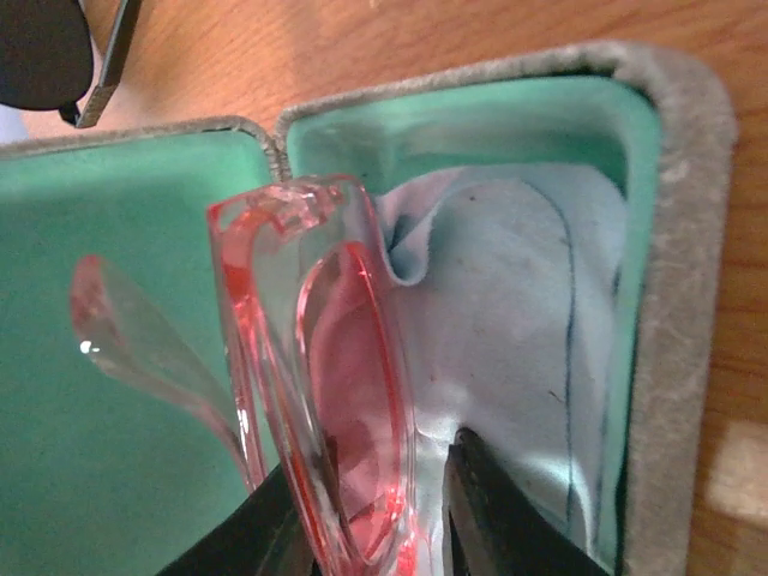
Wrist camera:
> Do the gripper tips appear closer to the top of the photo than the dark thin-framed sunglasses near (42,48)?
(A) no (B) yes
A
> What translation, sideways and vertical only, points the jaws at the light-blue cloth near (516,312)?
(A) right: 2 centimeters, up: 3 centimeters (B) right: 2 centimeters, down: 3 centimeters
A
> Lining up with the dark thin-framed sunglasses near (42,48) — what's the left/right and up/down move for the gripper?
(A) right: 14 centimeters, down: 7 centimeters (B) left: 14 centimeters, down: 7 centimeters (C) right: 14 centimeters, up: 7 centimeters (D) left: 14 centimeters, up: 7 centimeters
D
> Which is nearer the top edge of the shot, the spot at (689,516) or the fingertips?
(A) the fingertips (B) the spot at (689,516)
A
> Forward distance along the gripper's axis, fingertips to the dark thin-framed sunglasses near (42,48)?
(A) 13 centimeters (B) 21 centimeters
A
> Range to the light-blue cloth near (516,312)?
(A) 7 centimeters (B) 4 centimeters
A
